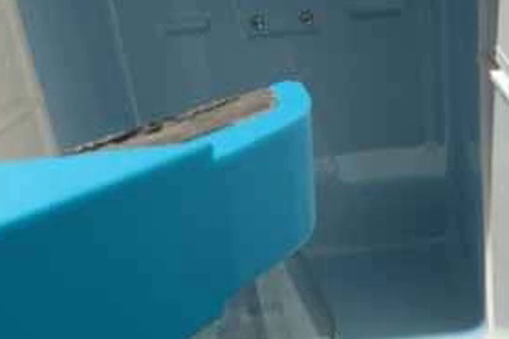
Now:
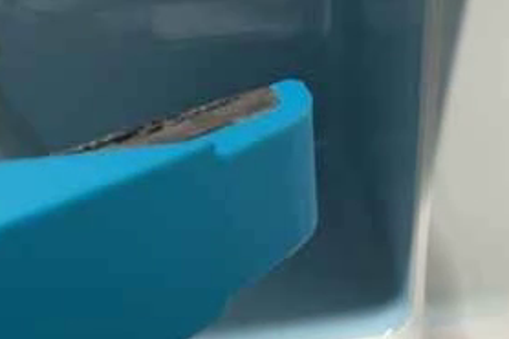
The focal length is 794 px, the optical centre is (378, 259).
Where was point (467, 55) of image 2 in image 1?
[495, 162]
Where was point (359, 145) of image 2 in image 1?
[465, 239]
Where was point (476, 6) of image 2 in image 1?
[496, 137]
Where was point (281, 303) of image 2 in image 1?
[410, 329]
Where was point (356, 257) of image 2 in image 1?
[459, 305]
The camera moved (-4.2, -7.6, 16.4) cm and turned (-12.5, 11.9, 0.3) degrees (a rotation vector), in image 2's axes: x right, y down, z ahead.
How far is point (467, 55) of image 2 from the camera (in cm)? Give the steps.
In image 1: (495, 162)
Lens distortion: small
Without the rotation = (495, 162) rotated by (12.5, -11.9, -0.3) degrees = (329, -21)
Shift in x = 329 - 467 = -138 px
Pixels from centre = 329 - 378 = -49 px
Depth = (focal length * move right - pixels from centre * move ahead) / shift = (794 * (-4.2) - (-49) * 16.4) / (-138) = (-3334.8 - (-803.6)) / (-138) = -2531.2 / (-138) = 18.3 cm
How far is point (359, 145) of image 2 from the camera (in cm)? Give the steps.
In image 1: (465, 239)
Lens distortion: small
Without the rotation = (465, 239) rotated by (12.5, -11.9, -0.3) degrees = (298, 61)
Shift in y = 61 - 145 = -84 px
Pixels from centre = 61 - 259 = -198 px
Depth = (focal length * move down - pixels from centre * move ahead) / shift = (794 * (-7.6) - (-198) * 16.4) / (-84) = (-6034.4 - (-3247.2)) / (-84) = -2787.2 / (-84) = 33.2 cm
